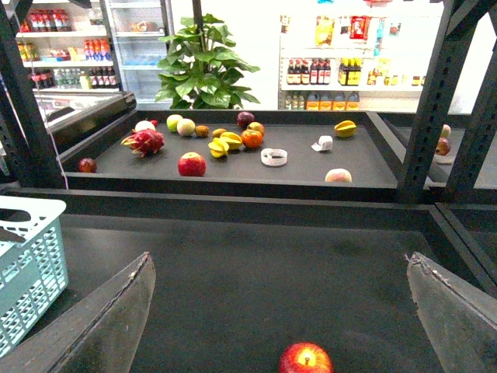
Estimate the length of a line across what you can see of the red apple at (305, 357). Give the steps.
Physical size ≈ 7.2 cm
Endpoints: (280, 357), (329, 357)
Size in pixels = 329 - 280 = 49 px
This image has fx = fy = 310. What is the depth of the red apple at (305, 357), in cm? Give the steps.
Depth = focal length * physical size / size in pixels = 310 * 7.2 / 49 = 45.6 cm
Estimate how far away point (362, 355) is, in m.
0.509
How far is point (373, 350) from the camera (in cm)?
51.6
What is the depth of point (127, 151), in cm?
126.3
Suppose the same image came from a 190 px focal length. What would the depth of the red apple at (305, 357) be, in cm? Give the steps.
Depth = focal length * physical size / size in pixels = 190 * 7.2 / 49 = 27.9 cm
